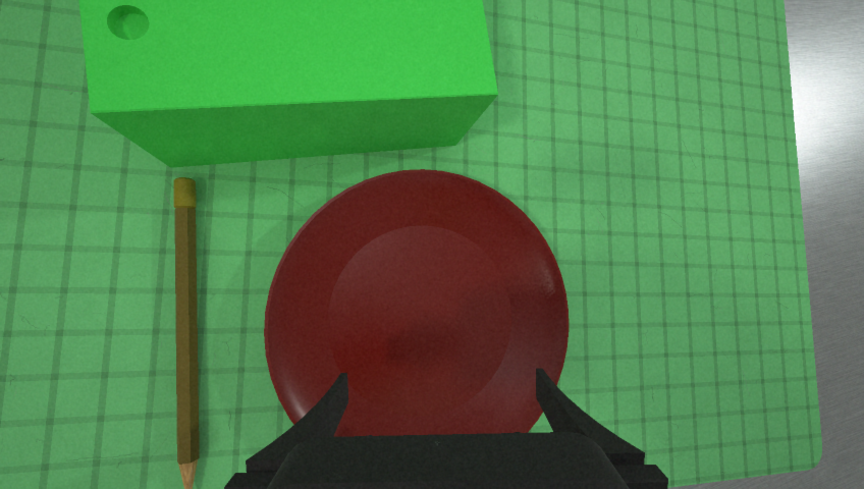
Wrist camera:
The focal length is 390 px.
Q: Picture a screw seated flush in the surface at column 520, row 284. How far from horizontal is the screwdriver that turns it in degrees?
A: 67
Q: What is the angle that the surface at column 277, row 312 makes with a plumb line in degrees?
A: 55
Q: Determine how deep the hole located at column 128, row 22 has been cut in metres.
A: 0.004
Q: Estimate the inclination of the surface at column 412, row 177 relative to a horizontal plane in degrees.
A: 39
